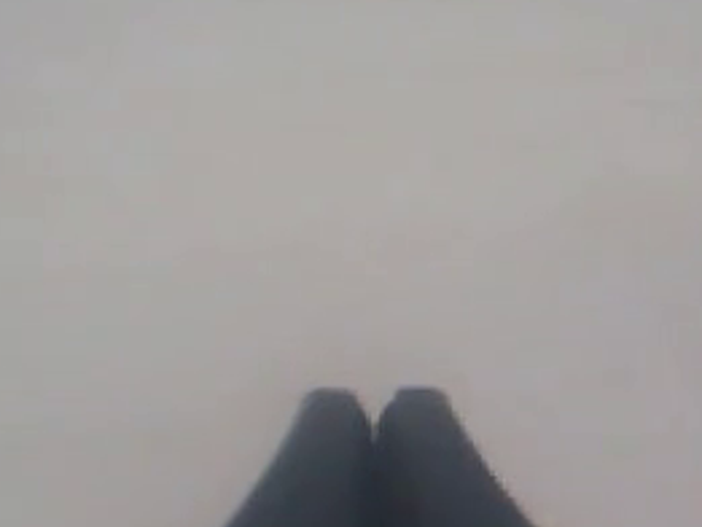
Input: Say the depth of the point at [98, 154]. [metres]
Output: approx. 0.515 m
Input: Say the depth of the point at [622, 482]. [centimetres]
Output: approx. 36.7 cm
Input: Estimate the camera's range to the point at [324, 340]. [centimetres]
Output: approx. 42.1 cm
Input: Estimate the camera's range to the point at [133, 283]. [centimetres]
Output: approx. 44.7 cm
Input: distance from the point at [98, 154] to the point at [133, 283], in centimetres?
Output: approx. 8.7 cm
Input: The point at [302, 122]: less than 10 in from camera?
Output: no
